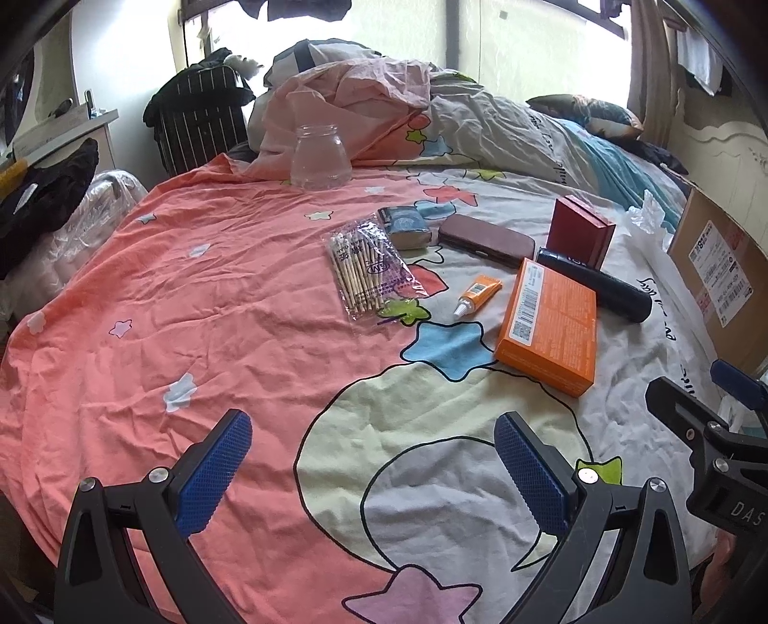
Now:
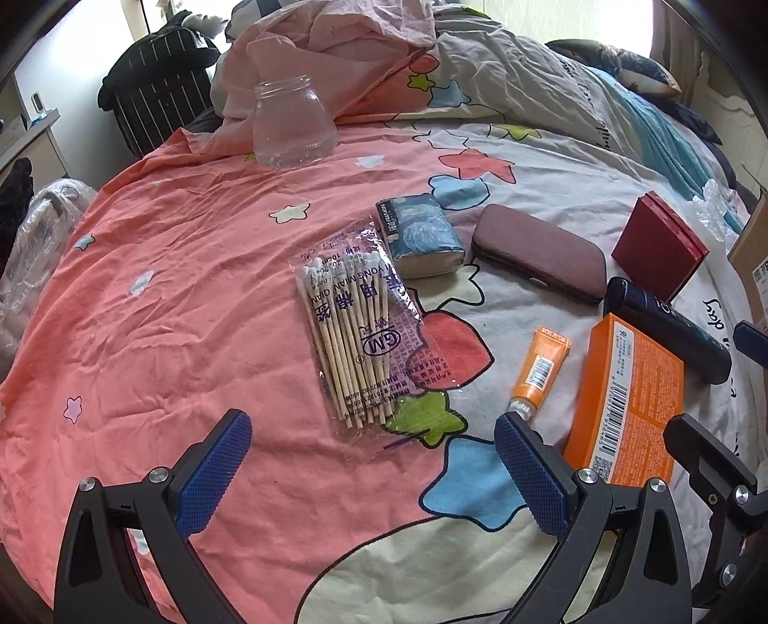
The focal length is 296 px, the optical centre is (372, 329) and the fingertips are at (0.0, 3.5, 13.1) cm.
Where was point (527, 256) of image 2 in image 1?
[475, 239]
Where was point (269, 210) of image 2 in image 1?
[304, 213]
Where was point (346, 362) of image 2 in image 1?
[355, 277]
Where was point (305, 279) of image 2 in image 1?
[331, 243]
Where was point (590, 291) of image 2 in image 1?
[519, 258]
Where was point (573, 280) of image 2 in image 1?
[508, 251]
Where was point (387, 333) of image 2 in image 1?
[381, 263]
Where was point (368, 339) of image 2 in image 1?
[370, 266]
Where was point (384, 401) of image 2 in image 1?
[378, 295]
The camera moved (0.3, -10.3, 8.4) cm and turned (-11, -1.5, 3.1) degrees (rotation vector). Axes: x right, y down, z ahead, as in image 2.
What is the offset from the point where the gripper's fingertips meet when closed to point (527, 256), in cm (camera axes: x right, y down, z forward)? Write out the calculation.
Same point in image 1: (475, 239)
Lens distortion: significant, but it mostly cancels in the depth
Corrected for the turn = (475, 239) rotated by (11, 1.5, -3.1) degrees = (486, 164)
Parallax in y = 164 - 256 = -92 px
Pixels from centre = 164 - 329 = -165 px
Depth = (focal length × move down - pixels from centre × move ahead) / parallax = (296 × (-10.3) - (-165) × 8.4) / (-92) = (-3048.8 - (-1386)) / (-92) = -1662.8 / (-92) = 18.1 cm
Right of the camera ≈ 10.8 cm
Down from the camera ≈ -5.0 cm
From the fingertips = (right, down, depth) - fingertips = (10.8, -5.0, 18.1) - (0.0, 3.5, 13.1) = (10.8, -8.5, 5.0) cm
Between the fingers? no
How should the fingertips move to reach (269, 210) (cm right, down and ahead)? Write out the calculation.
Same point in image 1: (304, 213)
Lens distortion: significant, but it mostly cancels in the depth
Corrected for the turn = (304, 213) rotated by (11, 1.5, -3.1) degrees = (297, 146)
Parallax in y = 146 - 210 = -64 px
Pixels from centre = 146 - 329 = -183 px
Depth = (focal length × move down - pixels from centre × move ahead) / parallax = (296 × (-10.3) - (-183) × 8.4) / (-64) = (-3048.8 - (-1537.2)) / (-64) = -1511.6 / (-64) = 23.6 cm
Right of the camera ≈ -9.2 cm
Down from the camera ≈ -10.5 cm
From the fingertips = (right, down, depth) - fingertips = (-9.2, -10.5, 23.6) - (0.0, 3.5, 13.1) = (-9.2, -14.0, 10.5) cm
Between the fingers? no
